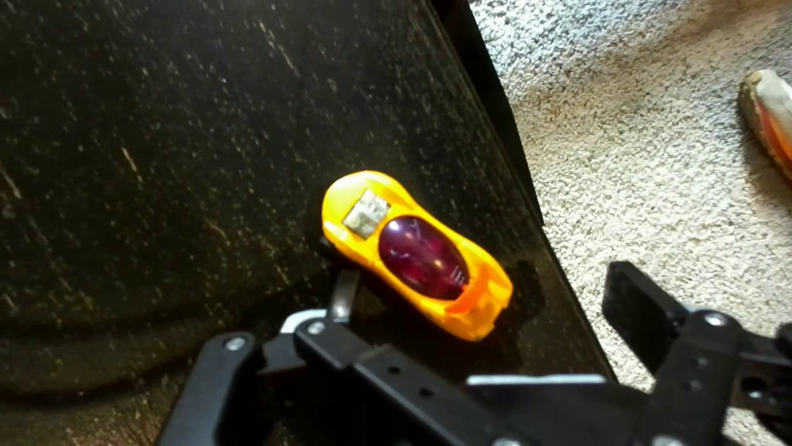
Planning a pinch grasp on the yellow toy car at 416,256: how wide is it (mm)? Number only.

27

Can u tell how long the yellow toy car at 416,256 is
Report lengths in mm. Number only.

72

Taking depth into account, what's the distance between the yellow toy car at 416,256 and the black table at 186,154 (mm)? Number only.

84

